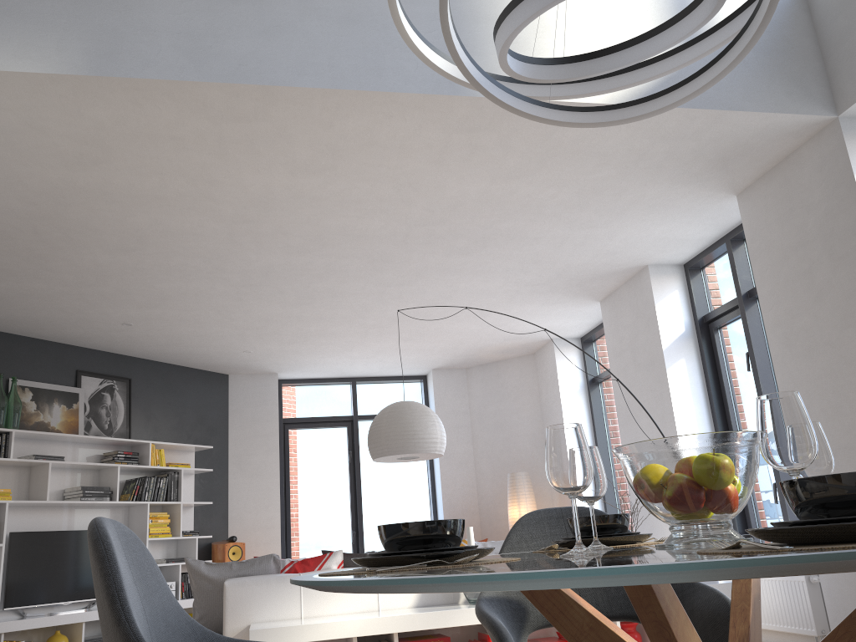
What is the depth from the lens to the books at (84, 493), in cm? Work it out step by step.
Edge pixels: (63, 493), (112, 493)
True size across the view ≈ 46.3 cm
Size in the image = 112 − 63 = 49 px
Focal length ≈ 740 px
Depth = focal length × true size ÷ size in the image = 740 × 46.3 ÷ 49 = 699.2 cm
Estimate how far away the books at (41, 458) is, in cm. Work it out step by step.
Edge pixels: (18, 457), (65, 459)
True size across the view ≈ 41.9 cm
Size in the image = √((65 − 18)² + (459 − 457)²) = 47 px
Depth = focal length × true size ÷ size in the image = 740 × 41.9 ÷ 47 = 659.7 cm
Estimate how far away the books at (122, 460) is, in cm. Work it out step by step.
Edge pixels: (101, 459), (138, 461)
True size across the view ≈ 37.3 cm
Size in the image = √((138 − 101)² + (461 − 459)²) = 37 px
Depth = focal length × true size ÷ size in the image = 740 × 37.3 ÷ 37 = 746.0 cm
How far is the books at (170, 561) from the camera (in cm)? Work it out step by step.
Edge pixels: (156, 561), (185, 559)
True size across the view ≈ 29.7 cm
Size in the image = √((185 − 156)² + (561 − 559)²) = 29 px
Depth = focal length × true size ÷ size in the image = 740 × 29.7 ÷ 29 = 757.9 cm
